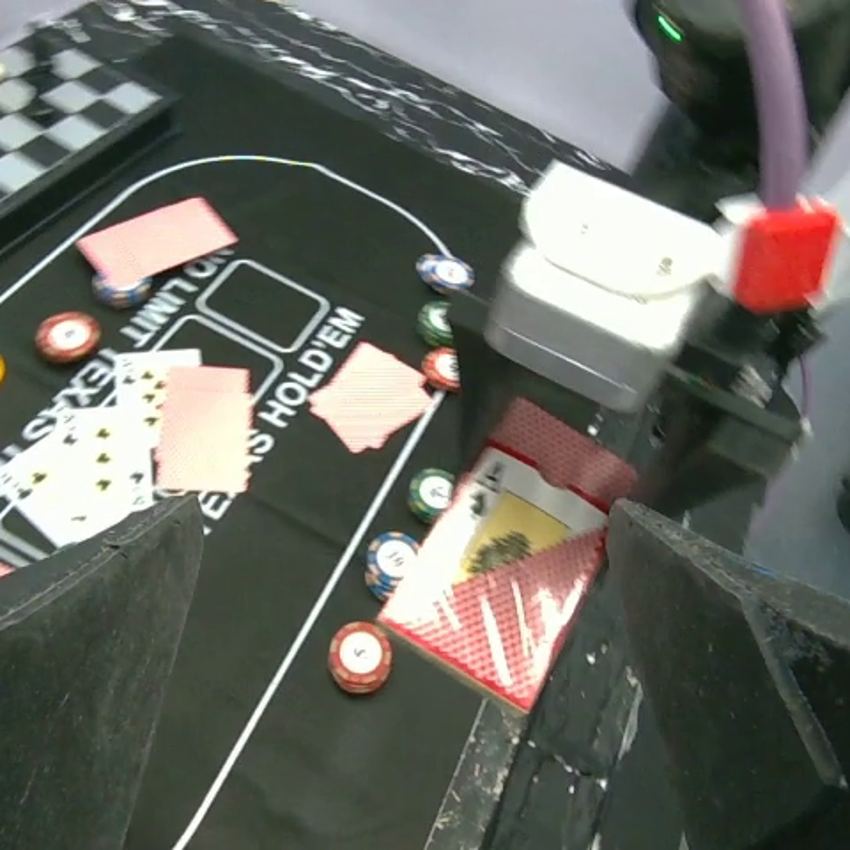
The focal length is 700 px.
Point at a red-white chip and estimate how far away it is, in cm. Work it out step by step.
Location: (68, 337)
Opposite edges: (36, 337), (100, 337)
Size in the image = 100 - 36 = 64 px
Real size ~ 4.6 cm
Distance from the camera = focal length * real size / size in the image = 700 * 4.6 / 64 = 50.3 cm
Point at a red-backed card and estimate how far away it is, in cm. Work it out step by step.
Location: (174, 234)
Opposite edges: (92, 265), (218, 218)
Size in the image = sqrt((218 - 92)**2 + (265 - 218)**2) = 134 px
Real size ~ 11.7 cm
Distance from the camera = focal length * real size / size in the image = 700 * 11.7 / 134 = 61.1 cm
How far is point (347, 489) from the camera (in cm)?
53.3
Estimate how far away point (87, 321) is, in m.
0.537
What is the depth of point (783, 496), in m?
0.627
